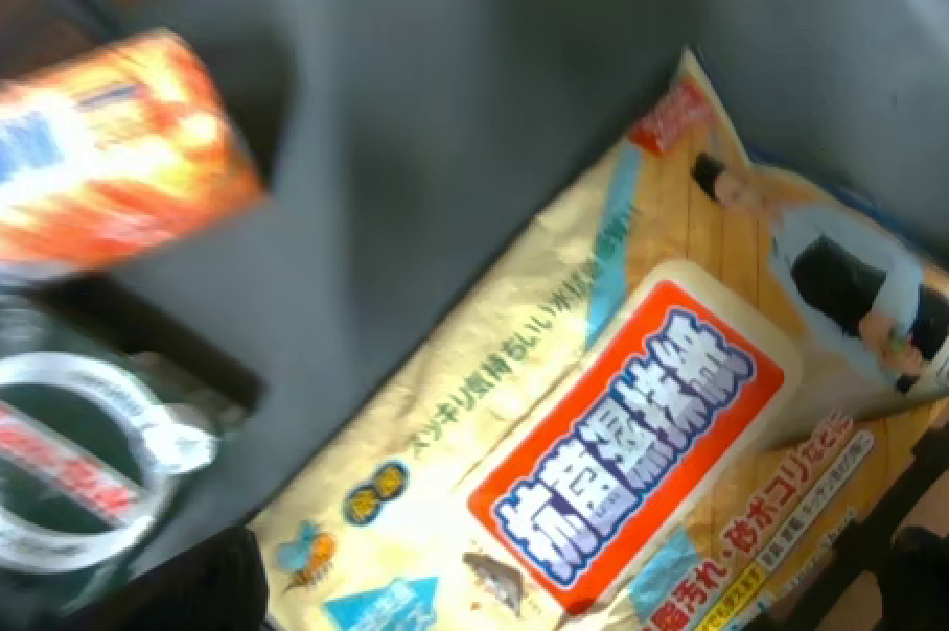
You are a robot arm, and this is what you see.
Cutting a strip off one side of this photo to lose the orange packet at pixel (63,149) but keep the yellow pack, which side should I cut, left or right?
[1] left [2] right
1
Suppose I flip the picture like a mirror. Where does the yellow pack land relative to the orange packet at pixel (63,149): right or left?
[1] right [2] left
2
